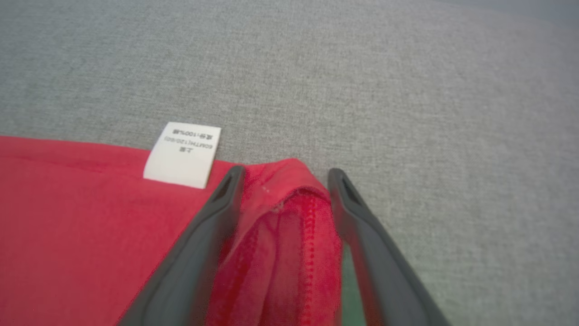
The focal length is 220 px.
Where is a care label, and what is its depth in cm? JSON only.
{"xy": [183, 154], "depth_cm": 9.9}
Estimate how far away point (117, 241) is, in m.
0.083
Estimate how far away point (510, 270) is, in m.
0.088
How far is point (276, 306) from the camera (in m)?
0.078
